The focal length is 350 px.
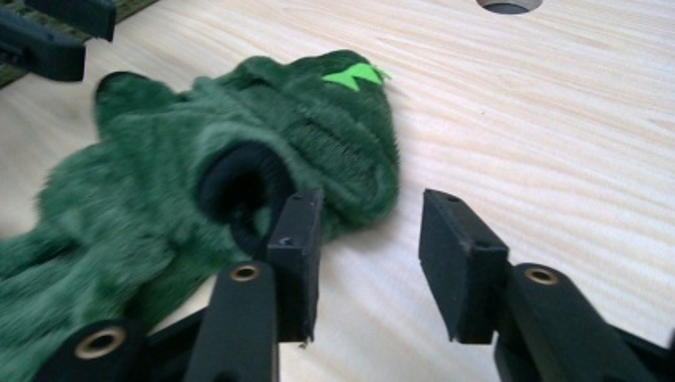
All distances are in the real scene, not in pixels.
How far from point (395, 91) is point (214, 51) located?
156 mm

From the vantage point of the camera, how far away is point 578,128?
194 mm

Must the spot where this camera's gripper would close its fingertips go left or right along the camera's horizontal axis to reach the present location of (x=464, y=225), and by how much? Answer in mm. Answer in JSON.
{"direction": "right", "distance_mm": 20}

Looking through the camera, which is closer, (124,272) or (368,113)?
(124,272)

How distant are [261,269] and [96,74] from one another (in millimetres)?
308

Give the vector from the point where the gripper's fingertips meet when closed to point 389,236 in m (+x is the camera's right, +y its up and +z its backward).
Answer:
(0.017, -0.016, -0.061)

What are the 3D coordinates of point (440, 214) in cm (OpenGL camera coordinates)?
(2.6, -0.6, -8.7)

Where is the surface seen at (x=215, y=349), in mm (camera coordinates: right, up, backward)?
(-18, -23, -51)

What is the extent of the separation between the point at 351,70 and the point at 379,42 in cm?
8.3

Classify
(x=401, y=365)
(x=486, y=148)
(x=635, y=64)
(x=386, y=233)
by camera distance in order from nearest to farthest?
1. (x=401, y=365)
2. (x=386, y=233)
3. (x=486, y=148)
4. (x=635, y=64)

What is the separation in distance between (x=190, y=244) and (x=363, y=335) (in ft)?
0.287

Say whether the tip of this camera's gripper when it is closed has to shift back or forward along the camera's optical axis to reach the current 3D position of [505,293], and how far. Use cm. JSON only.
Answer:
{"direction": "back", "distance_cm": 4.3}

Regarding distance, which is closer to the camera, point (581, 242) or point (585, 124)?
point (581, 242)

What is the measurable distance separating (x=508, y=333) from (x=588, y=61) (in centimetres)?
22.8

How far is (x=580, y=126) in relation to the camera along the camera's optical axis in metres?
0.194

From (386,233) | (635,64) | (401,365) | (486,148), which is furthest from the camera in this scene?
(635,64)

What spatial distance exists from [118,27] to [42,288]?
27.3 centimetres

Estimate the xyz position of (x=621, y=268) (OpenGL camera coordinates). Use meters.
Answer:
(0.125, -0.034, -0.150)

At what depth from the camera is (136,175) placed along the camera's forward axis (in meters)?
0.159

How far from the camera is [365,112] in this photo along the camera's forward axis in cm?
17.9

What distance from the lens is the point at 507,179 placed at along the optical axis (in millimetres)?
182

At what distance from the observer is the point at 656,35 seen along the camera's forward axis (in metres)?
0.225

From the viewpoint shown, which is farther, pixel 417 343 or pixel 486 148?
pixel 486 148

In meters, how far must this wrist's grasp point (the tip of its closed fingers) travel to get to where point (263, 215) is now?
0.048

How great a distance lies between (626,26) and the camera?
23.4 centimetres

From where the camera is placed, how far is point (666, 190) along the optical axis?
0.167 meters

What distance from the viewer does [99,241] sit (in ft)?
0.484
